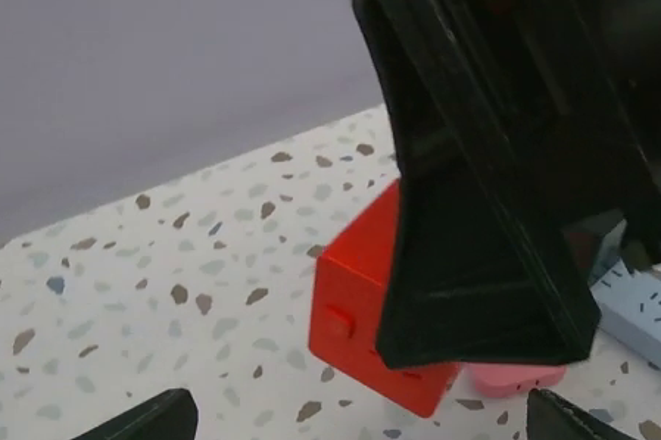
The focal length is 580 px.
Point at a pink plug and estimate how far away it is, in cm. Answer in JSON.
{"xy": [493, 380], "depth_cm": 36.3}
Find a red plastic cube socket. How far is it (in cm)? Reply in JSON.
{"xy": [354, 267], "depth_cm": 19.3}
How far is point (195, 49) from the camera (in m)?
0.483
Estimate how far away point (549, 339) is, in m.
0.150
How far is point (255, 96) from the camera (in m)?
0.541
